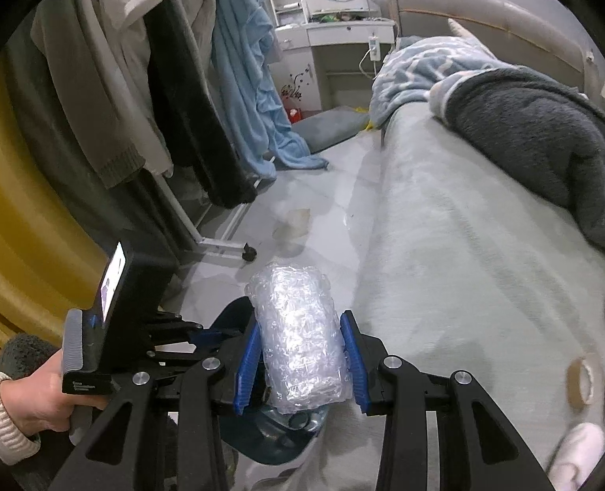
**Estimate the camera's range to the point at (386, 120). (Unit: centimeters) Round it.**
60 cm from the camera.

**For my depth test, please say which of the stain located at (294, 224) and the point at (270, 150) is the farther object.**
The point at (270, 150) is deeper.

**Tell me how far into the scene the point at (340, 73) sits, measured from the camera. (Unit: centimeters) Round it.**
Its depth is about 132 cm.

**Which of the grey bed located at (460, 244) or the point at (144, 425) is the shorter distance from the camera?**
It's the point at (144, 425).

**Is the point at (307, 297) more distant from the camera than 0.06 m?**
Yes.

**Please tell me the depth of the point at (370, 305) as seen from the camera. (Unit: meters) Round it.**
About 0.22 m.

